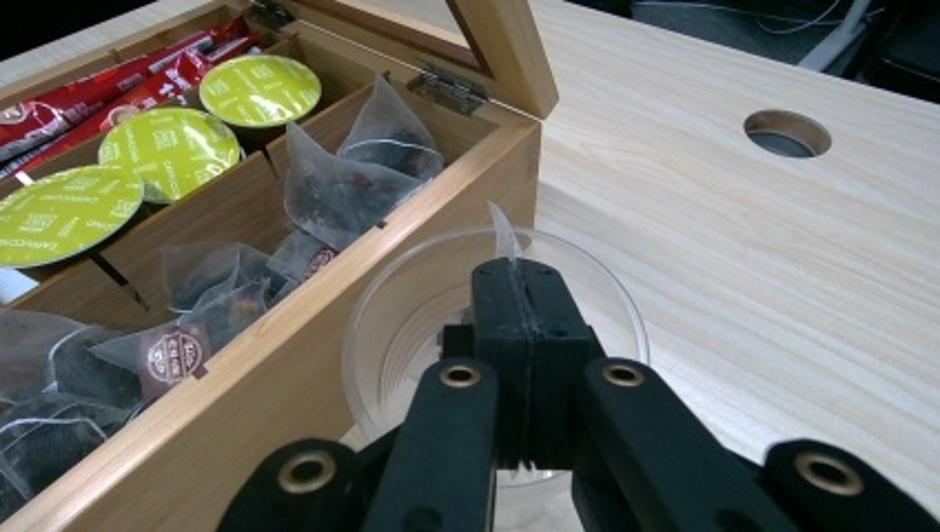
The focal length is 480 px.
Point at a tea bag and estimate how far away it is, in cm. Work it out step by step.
Location: (389, 140)
Opposite edges: (360, 115), (442, 155)
Size in the image = √((442 - 360)² + (155 - 115)²) = 91 px
Actual size ≈ 3.9 cm
Distance from the camera = focal length × actual size / size in the image = 480 × 3.9 / 91 = 20.6 cm
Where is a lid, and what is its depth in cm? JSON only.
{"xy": [468, 38], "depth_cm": 16.8}
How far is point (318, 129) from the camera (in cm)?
20.6
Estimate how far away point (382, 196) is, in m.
0.188
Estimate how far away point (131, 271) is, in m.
0.173
